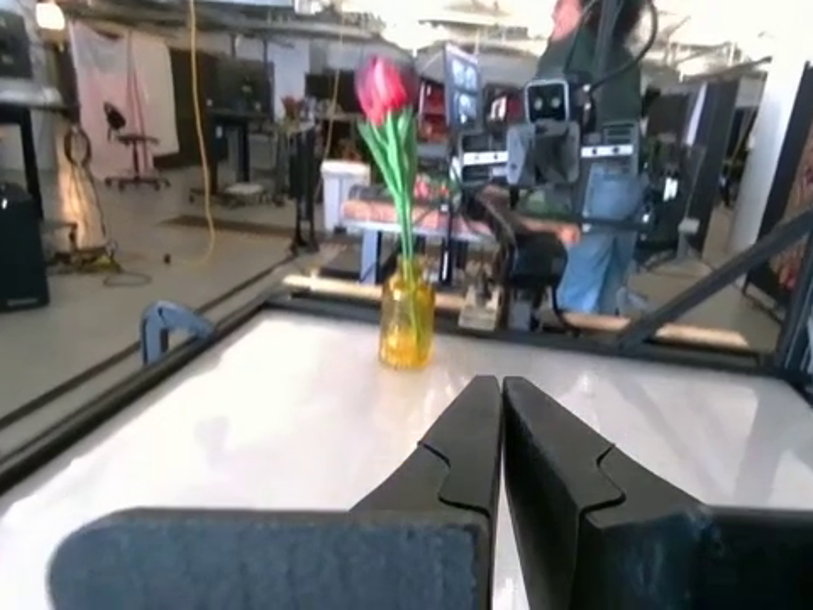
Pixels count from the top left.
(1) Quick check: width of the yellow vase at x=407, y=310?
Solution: ~0.062 m
